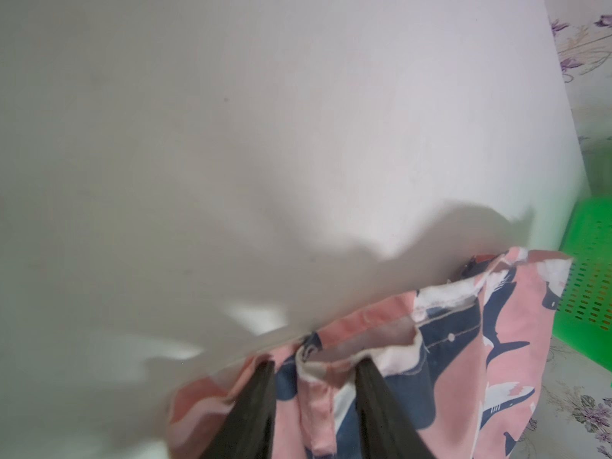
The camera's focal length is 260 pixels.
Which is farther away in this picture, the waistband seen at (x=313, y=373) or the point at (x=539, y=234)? point at (x=539, y=234)
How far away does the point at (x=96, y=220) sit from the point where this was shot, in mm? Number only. 60
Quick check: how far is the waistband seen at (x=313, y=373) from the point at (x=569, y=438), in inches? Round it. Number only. 34
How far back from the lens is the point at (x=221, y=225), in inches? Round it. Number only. 3
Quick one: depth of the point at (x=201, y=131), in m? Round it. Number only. 0.07
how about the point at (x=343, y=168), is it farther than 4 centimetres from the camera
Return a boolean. true
